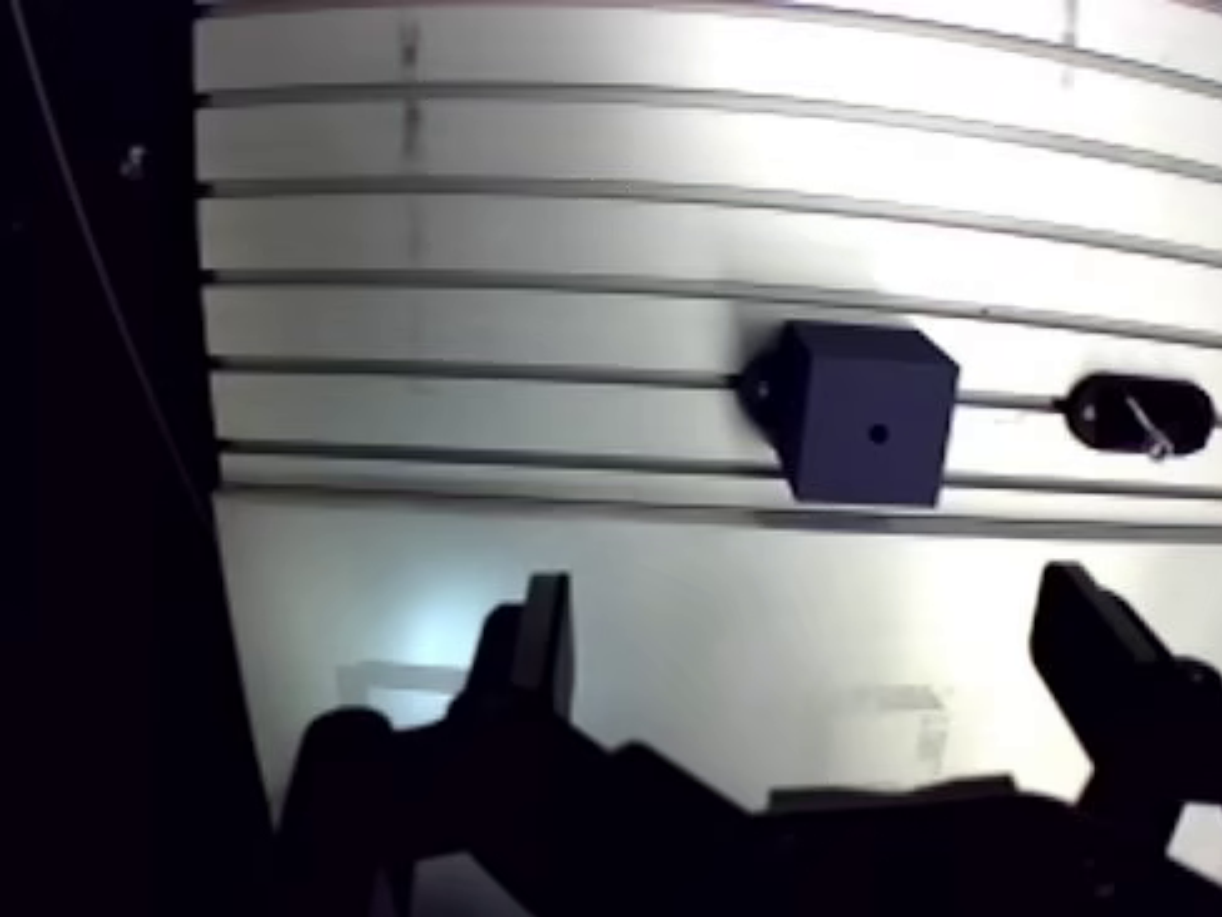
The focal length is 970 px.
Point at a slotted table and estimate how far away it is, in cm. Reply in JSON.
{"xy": [582, 224], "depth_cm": 48.1}
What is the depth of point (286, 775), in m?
0.608
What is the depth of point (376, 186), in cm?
47.5
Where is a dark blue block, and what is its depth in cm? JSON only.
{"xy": [865, 419], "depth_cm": 45.0}
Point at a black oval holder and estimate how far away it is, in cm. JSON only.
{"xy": [1138, 419], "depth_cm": 50.0}
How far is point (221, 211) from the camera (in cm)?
47.2
